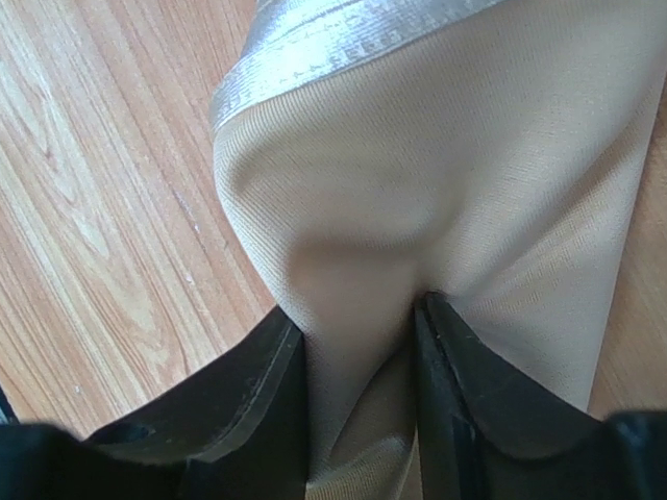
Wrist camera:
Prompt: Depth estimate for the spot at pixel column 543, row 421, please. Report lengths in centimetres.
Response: ~7.6 cm

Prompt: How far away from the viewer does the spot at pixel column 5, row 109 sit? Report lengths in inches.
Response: ~8.2 in

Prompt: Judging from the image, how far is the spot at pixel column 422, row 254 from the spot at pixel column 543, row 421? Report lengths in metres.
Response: ~0.055 m

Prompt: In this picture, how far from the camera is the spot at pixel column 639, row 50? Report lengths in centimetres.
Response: ~10.9 cm

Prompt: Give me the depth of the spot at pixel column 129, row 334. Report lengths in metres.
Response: ~0.211 m

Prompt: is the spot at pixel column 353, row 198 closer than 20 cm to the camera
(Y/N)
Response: Y

